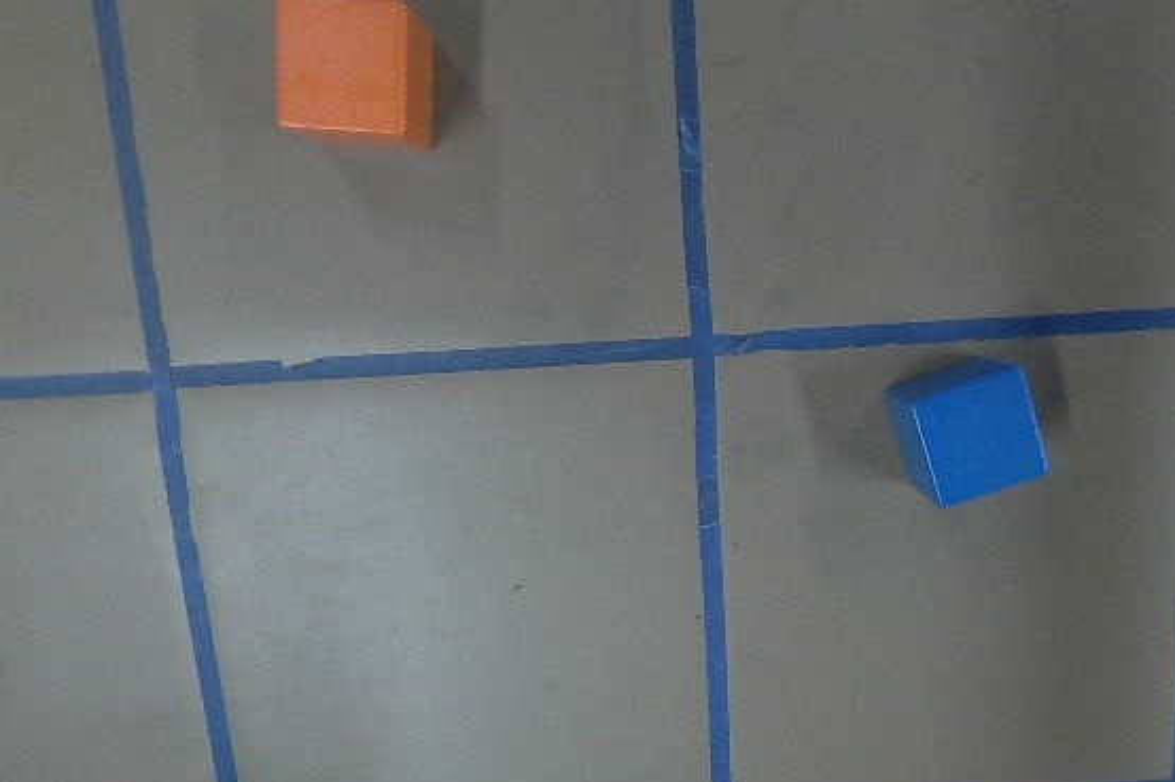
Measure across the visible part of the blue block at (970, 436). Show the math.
Actual size ~ 5.9 cm
Edges: (948, 367), (988, 492)
Apparent size = sqrt((988 - 948)**2 + (492 - 367)**2) = 131 px
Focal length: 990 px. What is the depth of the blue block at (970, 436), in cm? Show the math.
Distance = focal length * actual size / apparent size = 990 * 5.9 / 131 = 44.6 cm
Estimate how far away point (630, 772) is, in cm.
50.1
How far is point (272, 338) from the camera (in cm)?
44.5
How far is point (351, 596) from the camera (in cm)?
47.4
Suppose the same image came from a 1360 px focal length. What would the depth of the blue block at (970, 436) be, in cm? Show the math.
Distance = focal length * actual size / apparent size = 1360 * 5.9 / 131 = 61.3 cm
